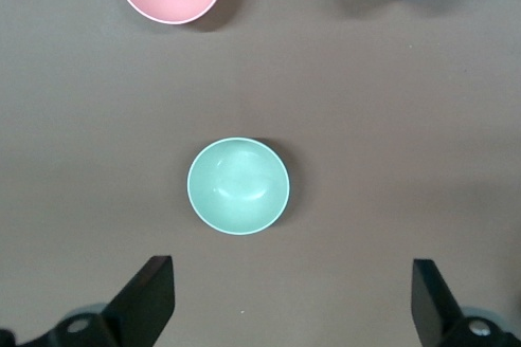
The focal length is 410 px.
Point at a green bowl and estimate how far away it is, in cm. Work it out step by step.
Location: (237, 180)
Edges: (187, 186), (289, 186)
Span in pixels = 289 - 187 = 102 px
Physical span ≈ 13.6 cm
Distance from the camera = focal length × physical span / span in pixels = 410 × 13.6 / 102 = 54.7 cm
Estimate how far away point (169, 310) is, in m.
0.15
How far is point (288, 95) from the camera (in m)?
0.57
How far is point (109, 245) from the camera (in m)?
0.62
